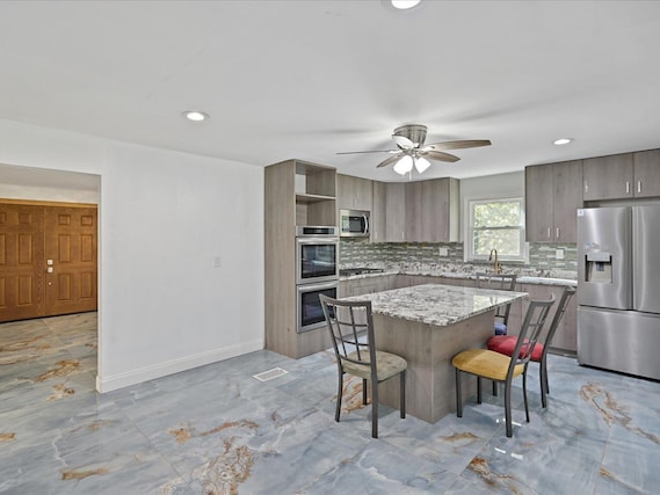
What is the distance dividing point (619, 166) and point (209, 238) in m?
4.68

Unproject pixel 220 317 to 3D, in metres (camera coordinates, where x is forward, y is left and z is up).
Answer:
(4.18, 1.29, -0.82)

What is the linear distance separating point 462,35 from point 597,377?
3.68m

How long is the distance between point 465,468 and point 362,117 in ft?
8.19

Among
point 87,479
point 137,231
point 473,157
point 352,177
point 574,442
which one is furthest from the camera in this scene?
point 352,177

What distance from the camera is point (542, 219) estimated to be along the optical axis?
475cm

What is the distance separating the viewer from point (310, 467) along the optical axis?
220 cm

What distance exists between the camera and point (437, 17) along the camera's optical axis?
5.22 ft

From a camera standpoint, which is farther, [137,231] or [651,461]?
[137,231]

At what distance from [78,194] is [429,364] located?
6.94m

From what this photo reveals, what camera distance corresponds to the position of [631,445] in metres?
2.48

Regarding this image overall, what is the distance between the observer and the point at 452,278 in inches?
209

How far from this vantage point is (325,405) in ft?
9.91

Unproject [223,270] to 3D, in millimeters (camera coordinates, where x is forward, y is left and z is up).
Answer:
(4209, 1270, -276)

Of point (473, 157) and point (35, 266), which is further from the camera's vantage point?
point (35, 266)

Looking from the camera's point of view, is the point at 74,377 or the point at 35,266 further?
the point at 35,266

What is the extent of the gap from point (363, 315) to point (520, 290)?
6.58ft

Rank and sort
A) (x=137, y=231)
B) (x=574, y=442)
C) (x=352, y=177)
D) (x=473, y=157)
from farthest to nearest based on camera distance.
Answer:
(x=352, y=177) → (x=473, y=157) → (x=137, y=231) → (x=574, y=442)

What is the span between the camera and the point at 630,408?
3.03 m

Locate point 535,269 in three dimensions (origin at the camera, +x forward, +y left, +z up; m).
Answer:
(5.14, -2.85, -0.31)

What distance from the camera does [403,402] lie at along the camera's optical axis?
2791 millimetres

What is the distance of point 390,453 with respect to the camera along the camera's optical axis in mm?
2342

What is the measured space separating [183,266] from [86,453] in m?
1.94
